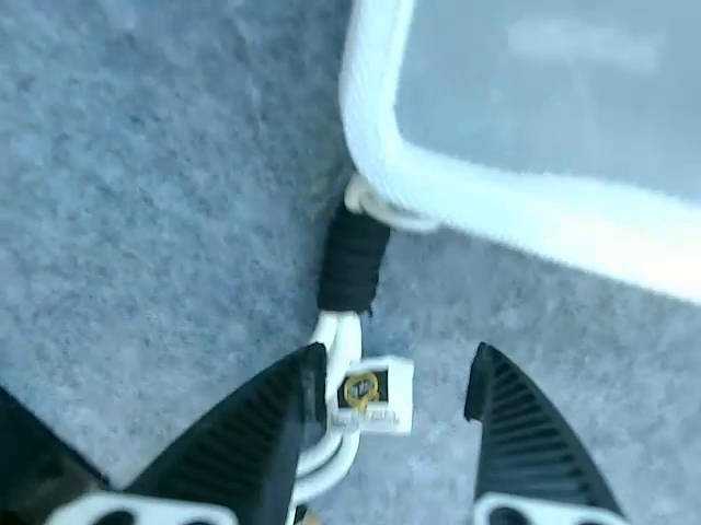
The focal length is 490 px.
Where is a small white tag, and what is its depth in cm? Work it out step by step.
Location: (374, 399)
Edge pixels: (336, 393), (412, 395)
Apparent span = √((412 - 336)² + (395 - 393)²) = 76 px
Actual span ≈ 2.4 cm
Distance = focal length · actual span / apparent span = 490 · 2.4 / 76 = 15.5 cm
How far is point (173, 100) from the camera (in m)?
0.13
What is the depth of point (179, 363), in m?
0.16
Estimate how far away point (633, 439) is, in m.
0.17
